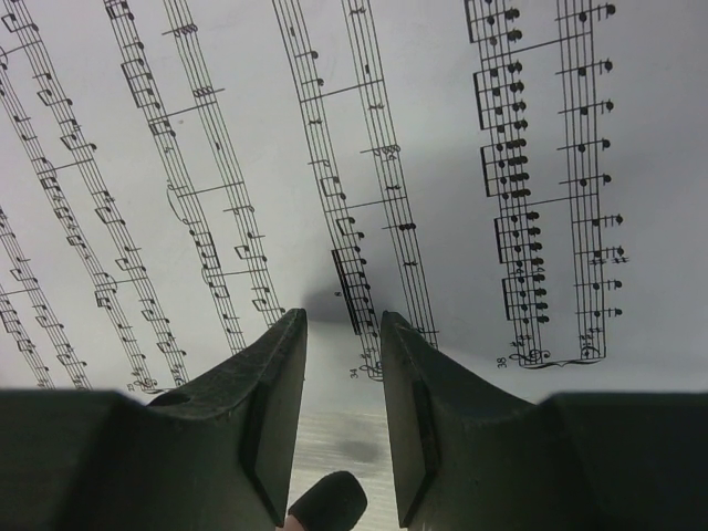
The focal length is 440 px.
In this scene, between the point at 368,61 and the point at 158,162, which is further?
the point at 158,162

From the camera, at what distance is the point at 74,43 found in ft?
0.444

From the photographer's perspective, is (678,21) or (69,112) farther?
(69,112)

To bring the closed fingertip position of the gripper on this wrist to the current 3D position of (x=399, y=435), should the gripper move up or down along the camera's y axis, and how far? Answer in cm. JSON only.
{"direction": "down", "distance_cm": 2.1}

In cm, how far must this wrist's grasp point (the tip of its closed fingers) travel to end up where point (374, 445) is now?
6.0

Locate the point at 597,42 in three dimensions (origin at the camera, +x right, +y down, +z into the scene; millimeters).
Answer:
(61, -55, 106)

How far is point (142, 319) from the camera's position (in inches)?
6.88

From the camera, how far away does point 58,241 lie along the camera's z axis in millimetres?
168

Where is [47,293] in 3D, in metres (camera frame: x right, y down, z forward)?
(-0.127, 0.012, 0.179)

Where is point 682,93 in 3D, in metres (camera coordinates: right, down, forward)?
(0.082, -0.042, 0.107)

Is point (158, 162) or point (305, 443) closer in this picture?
point (158, 162)

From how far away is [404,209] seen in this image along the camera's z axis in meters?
0.133

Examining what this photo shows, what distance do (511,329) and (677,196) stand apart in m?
0.060

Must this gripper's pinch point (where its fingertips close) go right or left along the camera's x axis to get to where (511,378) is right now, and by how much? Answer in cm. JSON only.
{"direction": "right", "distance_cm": 5.9}

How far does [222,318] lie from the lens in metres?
0.166

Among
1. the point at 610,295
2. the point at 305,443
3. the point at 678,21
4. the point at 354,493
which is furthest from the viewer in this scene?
the point at 305,443

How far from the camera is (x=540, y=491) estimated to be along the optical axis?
0.037m

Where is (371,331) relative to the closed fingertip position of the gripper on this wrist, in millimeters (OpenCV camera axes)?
(10, 5, 4)

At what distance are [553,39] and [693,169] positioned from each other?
50 millimetres

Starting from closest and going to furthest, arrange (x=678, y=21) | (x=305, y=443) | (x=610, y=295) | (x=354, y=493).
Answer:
(x=678, y=21) → (x=610, y=295) → (x=354, y=493) → (x=305, y=443)

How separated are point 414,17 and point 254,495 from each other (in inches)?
4.54

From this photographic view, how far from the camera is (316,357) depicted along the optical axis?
16.2cm

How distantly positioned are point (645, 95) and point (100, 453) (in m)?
0.133

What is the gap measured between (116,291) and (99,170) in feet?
0.160

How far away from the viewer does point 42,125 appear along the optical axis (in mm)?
148

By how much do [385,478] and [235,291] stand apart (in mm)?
100

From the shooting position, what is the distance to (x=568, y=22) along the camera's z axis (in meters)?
0.106
